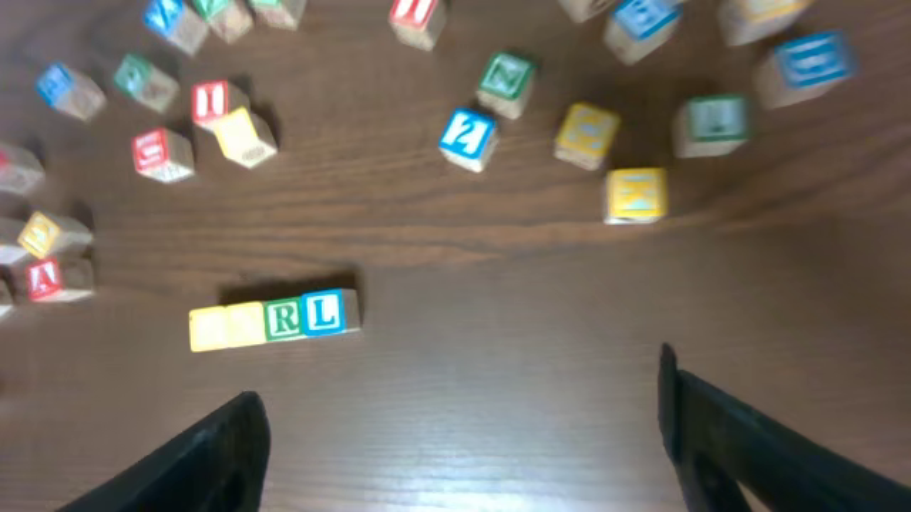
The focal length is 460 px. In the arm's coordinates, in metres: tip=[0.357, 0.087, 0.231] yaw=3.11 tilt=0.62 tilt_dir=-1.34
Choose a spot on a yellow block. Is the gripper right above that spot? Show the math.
Yellow block: at (39, 233)
Where the gripper would land: (513, 360)
Offset right in the image ≈ -0.381 m
Offset up in the image ≈ 0.095 m
Image right, in the arm's axes = (cos(yaw), sin(yaw)) = (cos(3.11), sin(3.11)) = (-1.000, 0.032)
Image up, in the arm's axes = (-sin(yaw), cos(yaw)) = (-0.032, -1.000)
Move = offset right × image right + offset up × image up = -0.381 × (-1.000, 0.032) + 0.095 × (-0.032, -1.000) = (0.378, -0.107) m
New position = tip + move = (0.357, 0.087) + (0.378, -0.107) = (0.735, -0.020) m
Distance to move = √(0.378² + (-0.107)²) = 0.393 m
Lined up (within 0.02 m)? 0.393 ≥ 0.02, so no
